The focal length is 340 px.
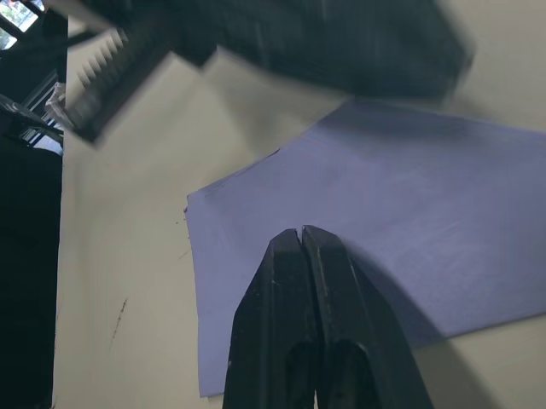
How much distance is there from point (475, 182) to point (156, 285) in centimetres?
11.8

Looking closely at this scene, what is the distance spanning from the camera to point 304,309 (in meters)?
0.063

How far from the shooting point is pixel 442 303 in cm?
8.1

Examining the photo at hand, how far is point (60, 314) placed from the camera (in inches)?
6.13

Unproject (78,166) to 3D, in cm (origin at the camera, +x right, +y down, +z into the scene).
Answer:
(-12.2, -2.2, 20.7)

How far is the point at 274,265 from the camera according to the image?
0.236ft

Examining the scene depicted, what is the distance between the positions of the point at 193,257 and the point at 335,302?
79 millimetres

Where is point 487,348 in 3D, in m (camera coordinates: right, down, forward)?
(0.049, 0.033, 0.075)

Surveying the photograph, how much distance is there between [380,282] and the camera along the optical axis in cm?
8.9

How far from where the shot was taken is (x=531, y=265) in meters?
0.075

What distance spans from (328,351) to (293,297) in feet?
0.037

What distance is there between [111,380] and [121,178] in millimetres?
98

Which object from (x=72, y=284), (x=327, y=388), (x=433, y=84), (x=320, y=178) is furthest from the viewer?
(x=72, y=284)

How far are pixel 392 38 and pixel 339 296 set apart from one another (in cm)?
5.8

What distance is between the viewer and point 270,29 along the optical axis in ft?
0.264

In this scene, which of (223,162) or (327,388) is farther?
(223,162)

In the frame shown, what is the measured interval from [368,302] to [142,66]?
0.090 meters

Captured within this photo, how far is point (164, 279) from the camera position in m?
0.134

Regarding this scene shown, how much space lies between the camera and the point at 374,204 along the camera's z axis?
0.099 meters

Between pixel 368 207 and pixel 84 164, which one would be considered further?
pixel 84 164

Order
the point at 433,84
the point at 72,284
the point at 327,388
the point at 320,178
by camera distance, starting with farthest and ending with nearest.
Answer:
1. the point at 72,284
2. the point at 320,178
3. the point at 433,84
4. the point at 327,388

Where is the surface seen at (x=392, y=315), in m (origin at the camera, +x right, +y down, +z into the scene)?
(0.023, 0.022, 0.064)

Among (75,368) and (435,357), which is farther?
(75,368)
